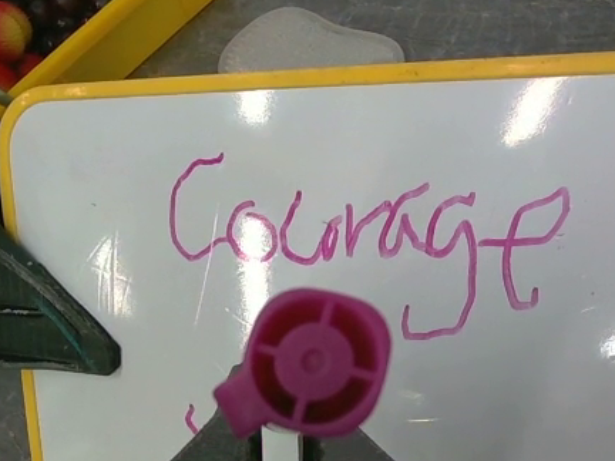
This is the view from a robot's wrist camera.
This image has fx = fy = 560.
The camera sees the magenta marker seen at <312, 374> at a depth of 0.068 m.
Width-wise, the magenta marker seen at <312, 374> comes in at 0.018 m.
